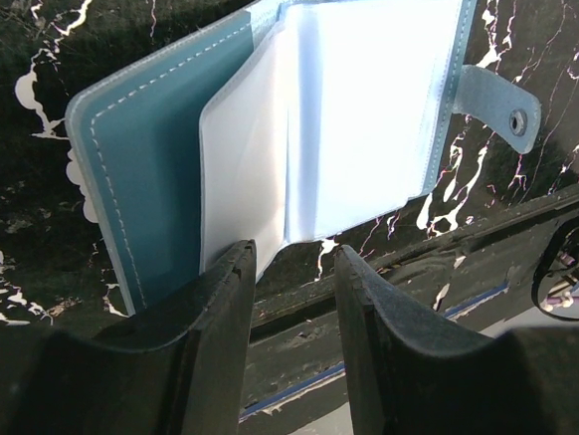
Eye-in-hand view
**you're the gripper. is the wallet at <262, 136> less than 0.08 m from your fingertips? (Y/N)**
Y

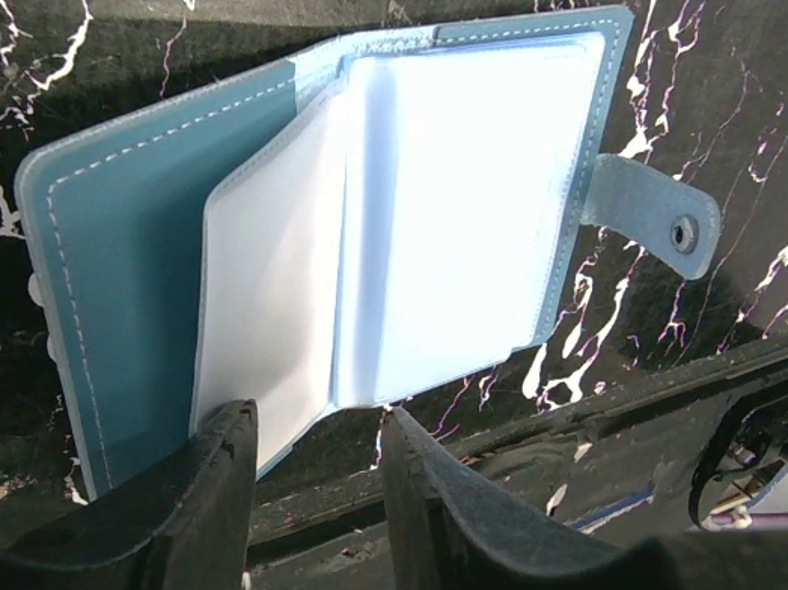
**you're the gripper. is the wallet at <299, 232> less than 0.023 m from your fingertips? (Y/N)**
N

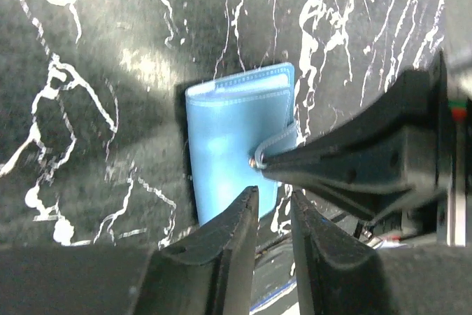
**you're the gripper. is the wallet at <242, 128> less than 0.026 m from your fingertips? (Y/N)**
N

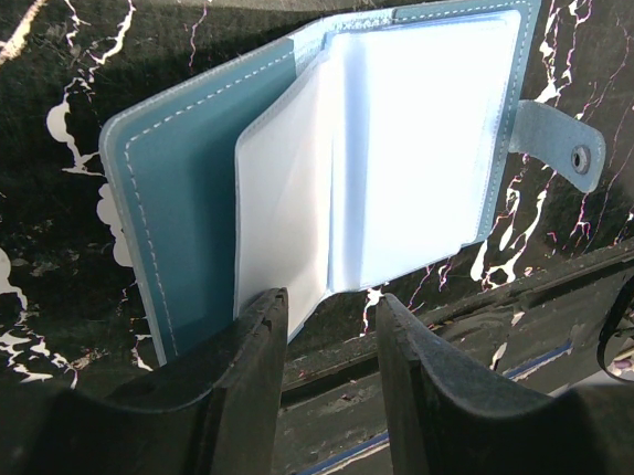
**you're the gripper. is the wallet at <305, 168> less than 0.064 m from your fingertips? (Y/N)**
Y

